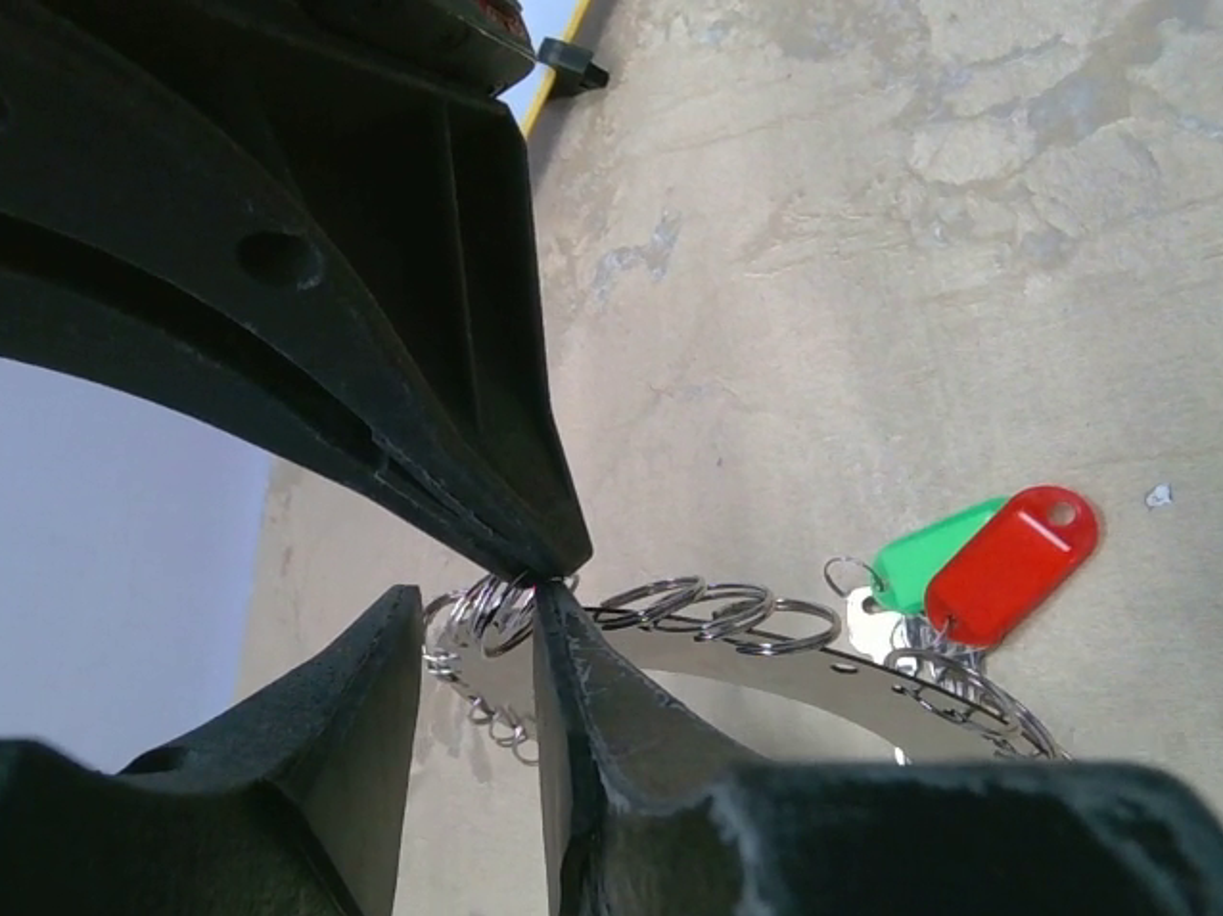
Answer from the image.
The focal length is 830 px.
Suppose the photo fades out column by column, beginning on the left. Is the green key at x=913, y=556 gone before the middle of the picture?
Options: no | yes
no
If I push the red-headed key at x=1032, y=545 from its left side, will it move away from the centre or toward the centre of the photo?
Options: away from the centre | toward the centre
away from the centre
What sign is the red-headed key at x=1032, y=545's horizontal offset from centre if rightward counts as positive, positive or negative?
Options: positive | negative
positive
